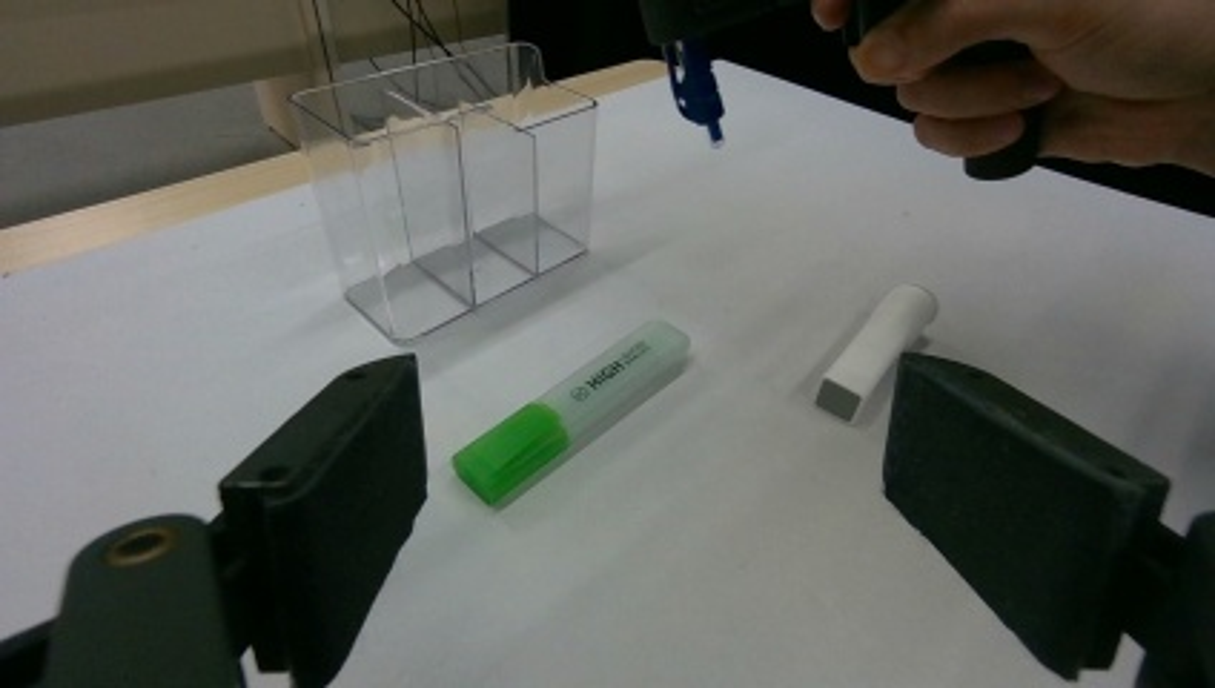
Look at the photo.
The distance from the camera to the highlighter is 25 centimetres.
The width of the highlighter is 3 centimetres.
The distance from the highlighter at pixel (574,411) to the white stick at pixel (878,351) is 14 centimetres.
